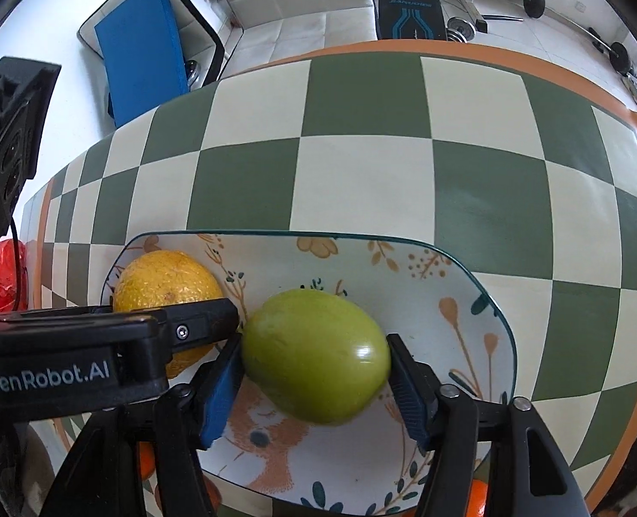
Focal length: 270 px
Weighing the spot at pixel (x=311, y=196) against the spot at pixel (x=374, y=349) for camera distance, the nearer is the spot at pixel (x=374, y=349).
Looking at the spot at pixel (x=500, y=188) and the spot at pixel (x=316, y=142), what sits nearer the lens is the spot at pixel (x=500, y=188).
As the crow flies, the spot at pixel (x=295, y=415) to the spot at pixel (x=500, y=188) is 15 cm.
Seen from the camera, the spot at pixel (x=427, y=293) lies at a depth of 11 cm.
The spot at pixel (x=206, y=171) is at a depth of 17 cm.
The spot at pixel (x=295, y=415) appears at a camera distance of 9 cm.
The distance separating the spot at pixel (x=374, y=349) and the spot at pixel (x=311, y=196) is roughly 9 cm.
